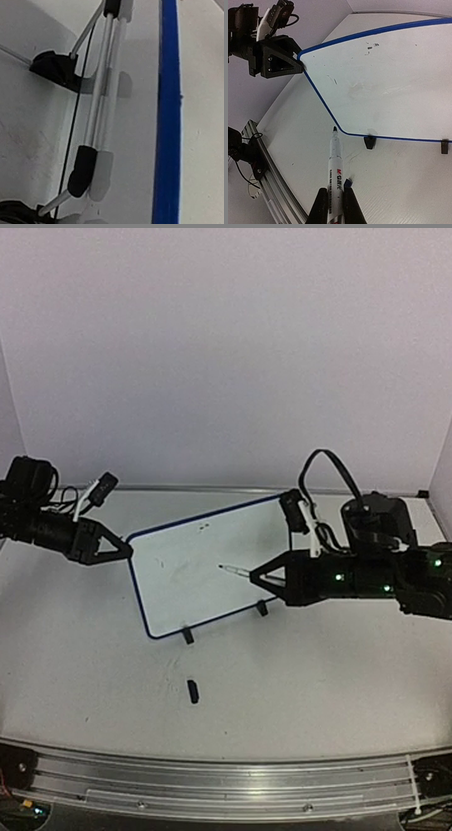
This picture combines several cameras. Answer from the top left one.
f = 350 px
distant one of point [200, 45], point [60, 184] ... point [200, 45]
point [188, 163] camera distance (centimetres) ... 42.9
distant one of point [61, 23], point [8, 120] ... point [61, 23]
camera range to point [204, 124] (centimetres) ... 48.6
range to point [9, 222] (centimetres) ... 26.6
